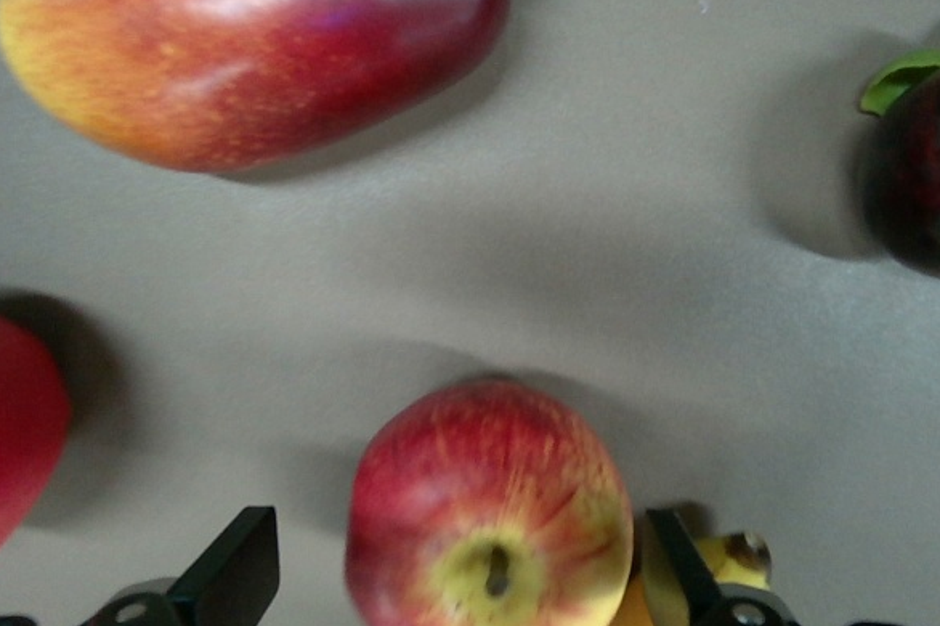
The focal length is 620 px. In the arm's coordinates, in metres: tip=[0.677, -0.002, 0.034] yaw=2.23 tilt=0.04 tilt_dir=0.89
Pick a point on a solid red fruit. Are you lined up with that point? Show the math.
Solid red fruit: pixel (13, 430)
Where the gripper would land: (460, 543)
Offset right in the picture: about -0.112 m
Offset up in the picture: about 0.035 m
Picture right, in the arm's axes = (cos(yaw), sin(yaw)) = (cos(2.23), sin(2.23)) = (-0.612, 0.790)
Picture up, in the arm's axes = (-sin(yaw), cos(yaw)) = (-0.790, -0.612)
Move = offset right * picture right + offset up * picture up = -0.112 * (-0.612, 0.790) + 0.035 * (-0.790, -0.612) = (0.041, -0.110) m
Goal = tip + move = (0.677, -0.002) + (0.041, -0.110) = (0.718, -0.112) m
Length of the move = sqrt(0.041^2 + (-0.110)^2) = 0.117 m
Lined up (within 0.02 m)? 0.117 >= 0.02, so no
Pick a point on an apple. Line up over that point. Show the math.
Apple: pixel (486, 536)
Where the gripper would land: (460, 543)
Offset right in the picture: about 0.007 m
Offset up in the picture: about 0.016 m
Picture right, in the arm's axes = (cos(yaw), sin(yaw)) = (cos(2.23), sin(2.23)) = (-0.612, 0.790)
Picture up, in the arm's axes = (-sin(yaw), cos(yaw)) = (-0.790, -0.612)
Move = offset right * picture right + offset up * picture up = 0.007 * (-0.612, 0.790) + 0.016 * (-0.790, -0.612) = (-0.017, -0.004) m
Goal = tip + move = (0.677, -0.002) + (-0.017, -0.004) = (0.660, -0.006) m
Length of the move = sqrt((-0.017)^2 + (-0.004)^2) = 0.017 m
Lined up before moving (within 0.02 m)? 0.017 < 0.02, so yes
